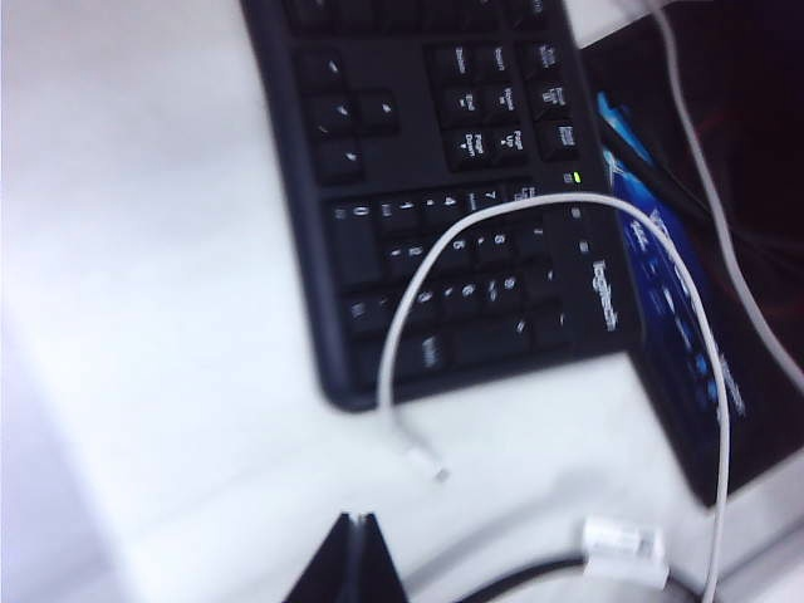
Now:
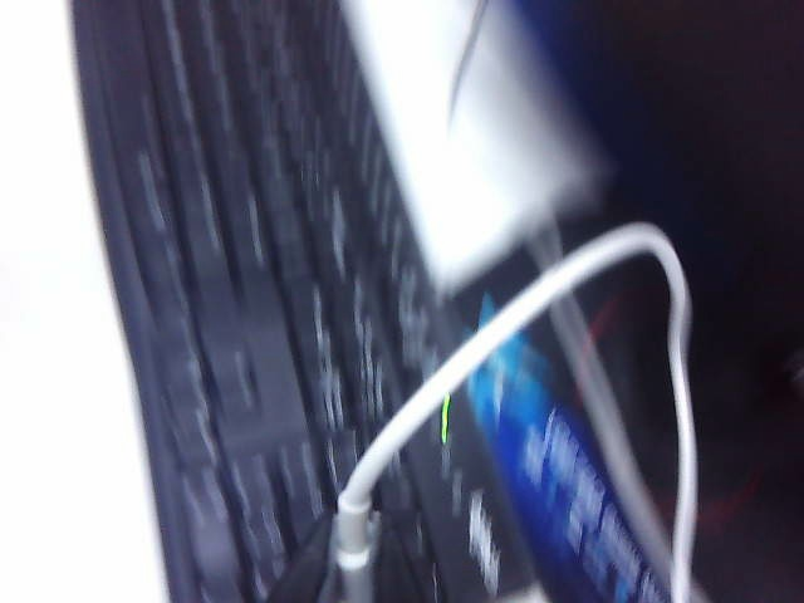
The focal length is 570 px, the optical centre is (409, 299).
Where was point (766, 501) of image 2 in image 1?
out of view
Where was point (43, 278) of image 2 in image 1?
out of view
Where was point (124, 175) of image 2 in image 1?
out of view
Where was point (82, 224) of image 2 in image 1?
out of view
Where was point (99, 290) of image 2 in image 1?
out of view
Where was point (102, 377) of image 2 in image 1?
[211, 75]
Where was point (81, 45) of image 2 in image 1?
out of view
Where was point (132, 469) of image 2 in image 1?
[249, 180]
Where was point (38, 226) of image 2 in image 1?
out of view
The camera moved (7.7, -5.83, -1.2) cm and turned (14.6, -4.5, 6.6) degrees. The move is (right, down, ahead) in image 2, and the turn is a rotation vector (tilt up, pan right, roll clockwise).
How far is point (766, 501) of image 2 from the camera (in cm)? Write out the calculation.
In image 1: out of view, so can't triangulate
Depth by eye ≈ 33.4 cm
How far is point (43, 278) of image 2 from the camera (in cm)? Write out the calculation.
In image 1: out of view, so can't triangulate
Depth by eye ≈ 28.4 cm
